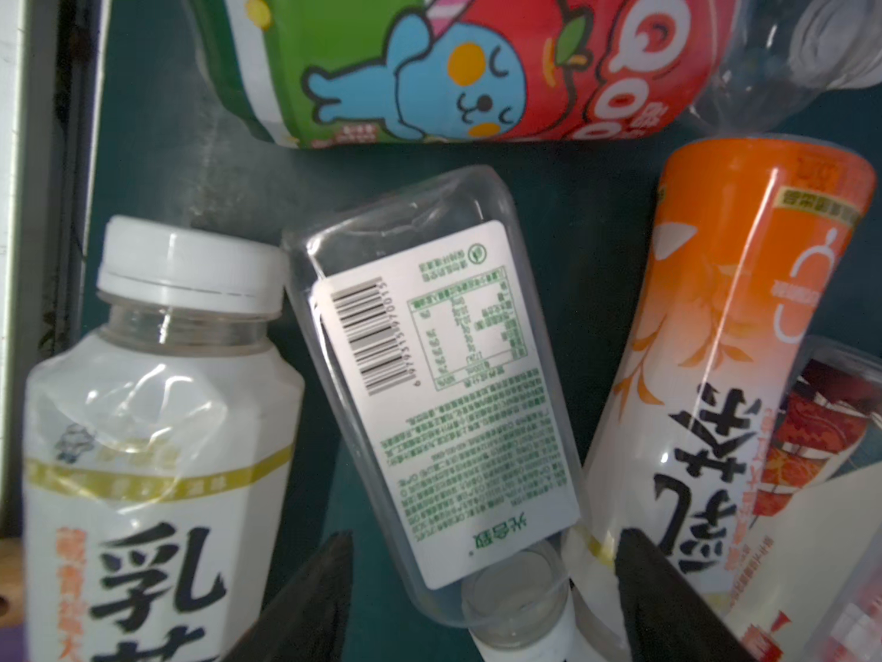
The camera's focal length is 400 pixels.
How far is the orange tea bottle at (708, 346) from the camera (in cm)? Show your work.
True span ≈ 15.3 cm
Edges: (608, 631), (783, 138)
Apparent span = √((783 - 608)² + (631 - 138)²) = 523 px
Distance = focal length × true span / apparent span = 400 × 15.3 / 523 = 11.7 cm
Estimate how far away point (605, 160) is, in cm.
15.3
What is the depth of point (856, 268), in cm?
19.1
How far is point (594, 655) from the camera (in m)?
0.14
